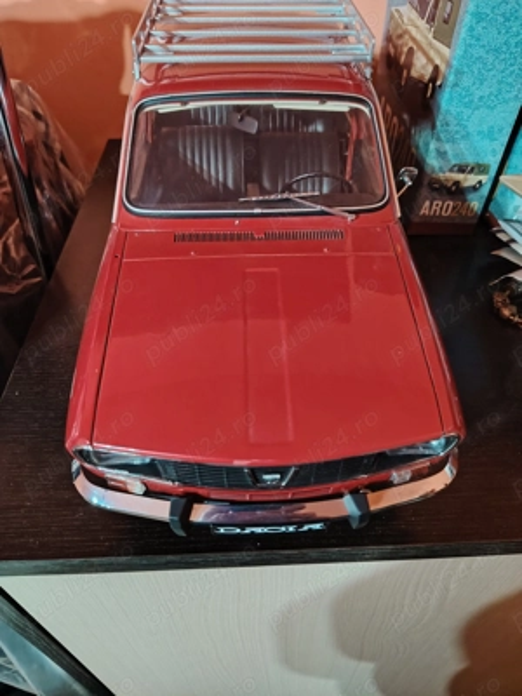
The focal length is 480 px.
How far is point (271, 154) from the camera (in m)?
0.30
